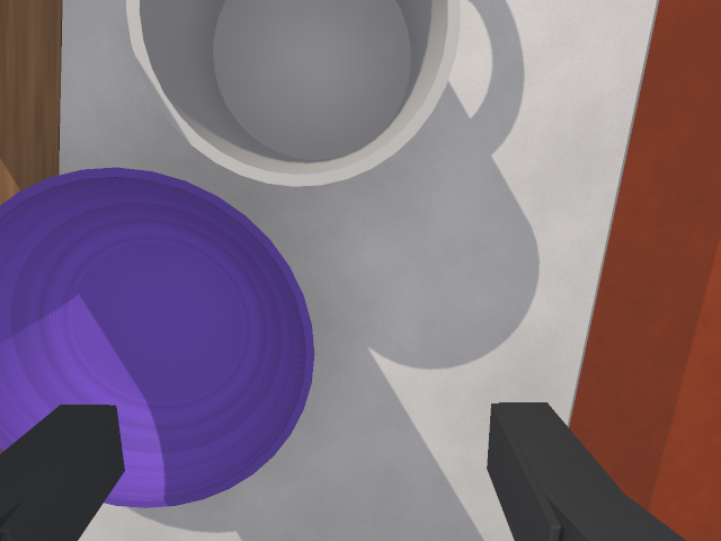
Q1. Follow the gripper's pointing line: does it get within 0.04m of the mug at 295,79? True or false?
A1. False.

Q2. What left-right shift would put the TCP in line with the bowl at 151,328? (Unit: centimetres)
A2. Left by 7.4cm.

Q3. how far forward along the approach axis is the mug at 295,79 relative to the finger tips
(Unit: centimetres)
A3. 11.6cm.

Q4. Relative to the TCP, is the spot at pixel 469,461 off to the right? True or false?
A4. True.

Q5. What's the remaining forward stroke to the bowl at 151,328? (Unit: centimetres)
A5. 11.3cm.

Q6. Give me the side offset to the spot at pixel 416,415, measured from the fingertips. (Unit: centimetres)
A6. Right by 3.6cm.

